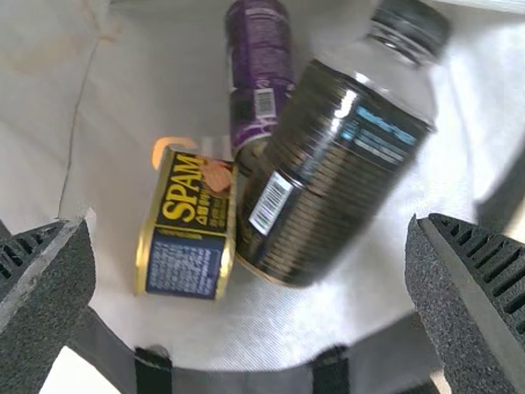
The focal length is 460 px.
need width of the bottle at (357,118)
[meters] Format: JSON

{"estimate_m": 0.072}

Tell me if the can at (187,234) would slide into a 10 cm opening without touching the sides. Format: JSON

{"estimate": true}

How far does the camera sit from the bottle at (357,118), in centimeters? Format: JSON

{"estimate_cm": 21.5}

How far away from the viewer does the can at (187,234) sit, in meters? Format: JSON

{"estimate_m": 0.249}

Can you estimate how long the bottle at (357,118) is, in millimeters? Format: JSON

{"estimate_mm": 158}

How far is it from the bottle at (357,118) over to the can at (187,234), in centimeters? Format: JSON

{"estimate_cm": 11.0}

